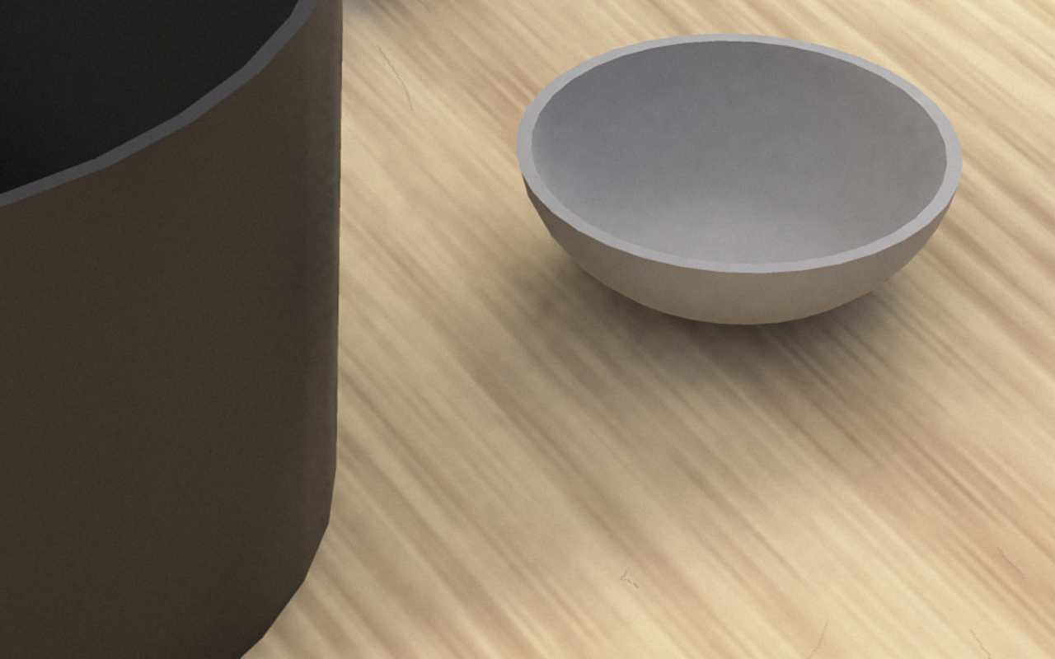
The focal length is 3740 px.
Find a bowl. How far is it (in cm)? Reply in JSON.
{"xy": [738, 174], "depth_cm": 76.0}
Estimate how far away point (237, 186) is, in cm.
58.5
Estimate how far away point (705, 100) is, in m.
0.763
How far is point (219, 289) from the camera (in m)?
0.591
